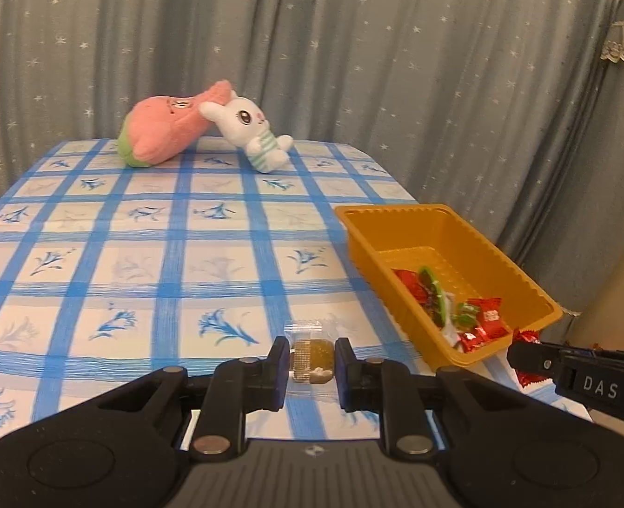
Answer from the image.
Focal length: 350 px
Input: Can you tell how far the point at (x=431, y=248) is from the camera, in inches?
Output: Approx. 21.1 in
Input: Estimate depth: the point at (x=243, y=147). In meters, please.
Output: Approx. 0.608 m
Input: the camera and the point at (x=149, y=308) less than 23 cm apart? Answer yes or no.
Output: No
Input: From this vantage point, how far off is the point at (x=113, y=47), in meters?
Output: Approx. 0.625 m
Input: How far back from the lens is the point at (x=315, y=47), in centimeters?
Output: Approx. 71.5 cm
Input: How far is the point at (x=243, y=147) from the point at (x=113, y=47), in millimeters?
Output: Approx. 464 mm
